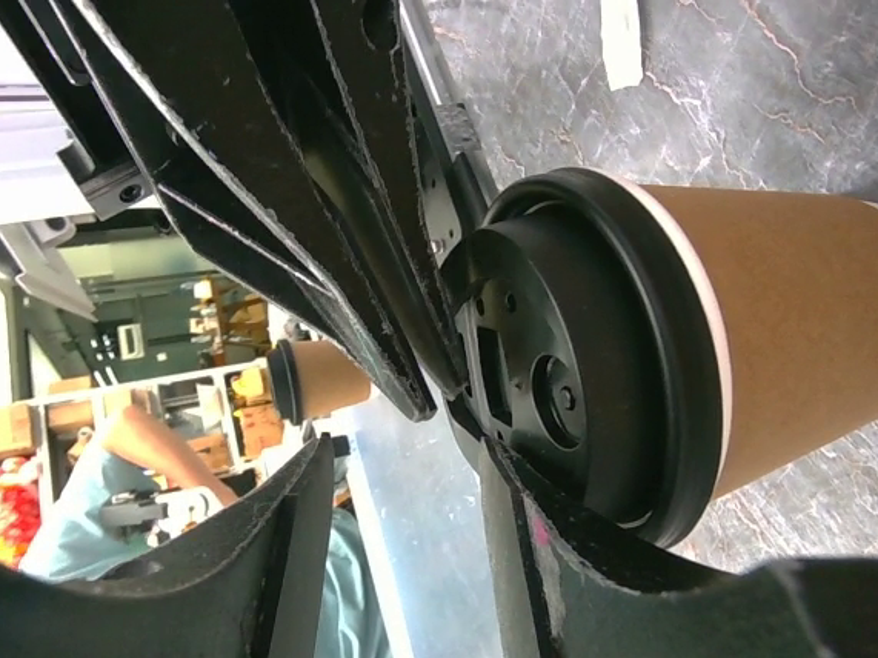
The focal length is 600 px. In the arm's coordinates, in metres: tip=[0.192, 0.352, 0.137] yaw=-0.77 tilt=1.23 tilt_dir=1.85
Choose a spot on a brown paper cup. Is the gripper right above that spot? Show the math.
Brown paper cup: at (798, 275)
Where the gripper would land: (473, 440)
Gap right in the picture ≈ 0.046 m
Gap up in the picture ≈ 0.049 m
Picture right, in the arm's axes = (cos(yaw), sin(yaw)) = (cos(-0.77), sin(-0.77)) = (0.718, -0.696)
Picture up, in the arm's axes = (-sin(yaw), cos(yaw)) = (0.696, 0.718)
Move = gap right * picture right + gap up * picture up = 0.046 * (0.718, -0.696) + 0.049 * (0.696, 0.718) = (0.067, 0.003) m
Target = tip + move = (0.192, 0.352) + (0.067, 0.003) = (0.259, 0.355) m
Length of the move = sqrt(0.067^2 + 0.003^2) = 0.067 m
Lined up (within 0.02 m)? 0.067 >= 0.02, so no
